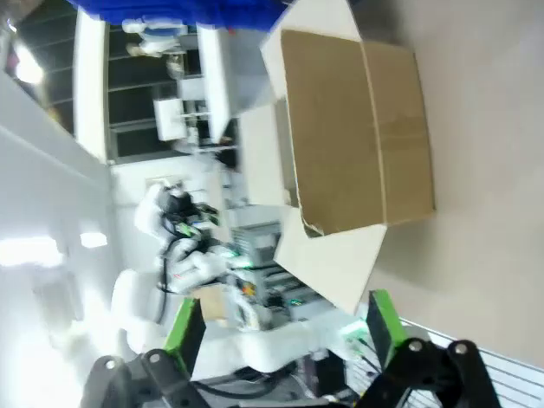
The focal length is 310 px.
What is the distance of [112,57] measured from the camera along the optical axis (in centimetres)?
439.3

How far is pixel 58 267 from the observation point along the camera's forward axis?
2.39 metres

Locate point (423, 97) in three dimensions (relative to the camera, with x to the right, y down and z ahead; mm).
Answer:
(226, -161, 413)

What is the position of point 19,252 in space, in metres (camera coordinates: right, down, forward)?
(-1.881, 0.345, 1.770)

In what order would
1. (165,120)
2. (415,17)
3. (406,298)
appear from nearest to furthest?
(415,17) < (406,298) < (165,120)

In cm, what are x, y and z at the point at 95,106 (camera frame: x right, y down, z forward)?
(-280.9, -156.9, 429.9)

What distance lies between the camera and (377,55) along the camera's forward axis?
0.38 meters

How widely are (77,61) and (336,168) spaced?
214.27 inches

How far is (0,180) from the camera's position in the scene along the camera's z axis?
156.8 cm

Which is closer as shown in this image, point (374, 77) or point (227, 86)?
point (374, 77)

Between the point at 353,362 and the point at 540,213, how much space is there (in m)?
0.91

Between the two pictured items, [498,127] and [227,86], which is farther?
[227,86]

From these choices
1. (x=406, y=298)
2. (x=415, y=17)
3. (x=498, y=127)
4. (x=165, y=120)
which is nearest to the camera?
(x=498, y=127)

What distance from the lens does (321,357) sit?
2.10m

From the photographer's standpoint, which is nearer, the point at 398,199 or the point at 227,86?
the point at 398,199

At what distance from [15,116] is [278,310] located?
2.66m

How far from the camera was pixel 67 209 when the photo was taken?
2.80 meters

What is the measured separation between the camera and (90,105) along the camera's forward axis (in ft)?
13.99

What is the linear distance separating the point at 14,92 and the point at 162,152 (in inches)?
128.78

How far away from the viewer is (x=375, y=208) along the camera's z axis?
1.295 feet

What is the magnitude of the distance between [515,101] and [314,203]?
0.906 ft

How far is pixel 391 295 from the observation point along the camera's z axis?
0.56 meters

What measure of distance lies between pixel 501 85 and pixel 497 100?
0.068ft
